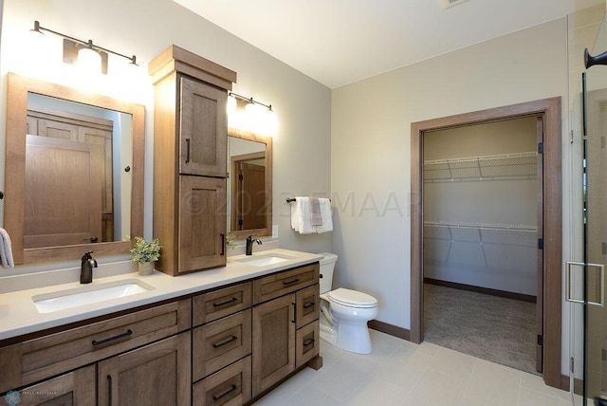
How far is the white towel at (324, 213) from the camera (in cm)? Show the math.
Edges: (324, 197), (324, 232)
Physical size ≈ 36.4 cm
Apparent size = 232 - 197 = 35 px
Focal length ≈ 280 px
Depth = focal length · physical size / apparent size = 280 · 36.4 / 35 = 291.2 cm
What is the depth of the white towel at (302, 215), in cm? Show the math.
Edges: (298, 196), (303, 234)
Physical size ≈ 37.0 cm
Apparent size = √((303 - 298)² + (234 - 196)²) = 38 px
Depth = focal length · physical size / apparent size = 280 · 37.0 / 38 = 272.6 cm
